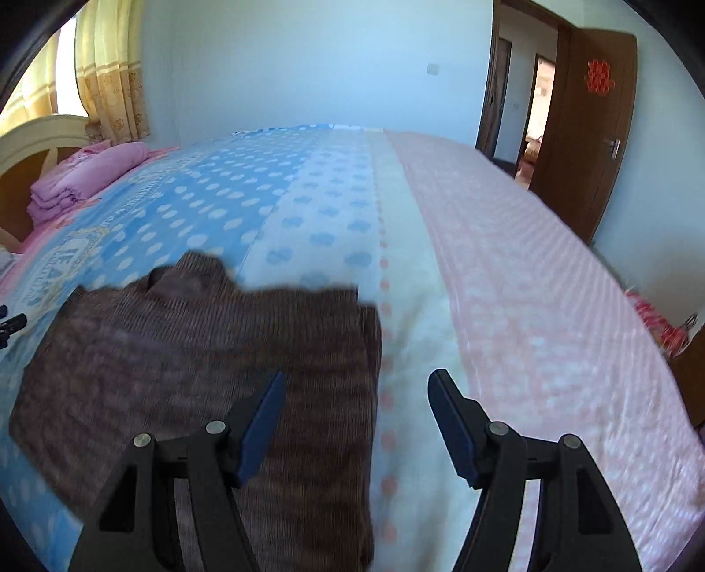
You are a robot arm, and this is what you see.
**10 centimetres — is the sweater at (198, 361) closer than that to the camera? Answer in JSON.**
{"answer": false}

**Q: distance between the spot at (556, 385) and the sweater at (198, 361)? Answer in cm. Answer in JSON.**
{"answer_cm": 31.2}

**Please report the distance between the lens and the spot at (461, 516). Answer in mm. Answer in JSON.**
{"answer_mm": 123}

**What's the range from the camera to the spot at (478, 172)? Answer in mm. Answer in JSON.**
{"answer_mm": 676}

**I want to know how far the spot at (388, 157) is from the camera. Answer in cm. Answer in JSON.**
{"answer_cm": 66.7}

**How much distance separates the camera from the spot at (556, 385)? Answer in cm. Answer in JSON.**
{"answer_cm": 19.2}

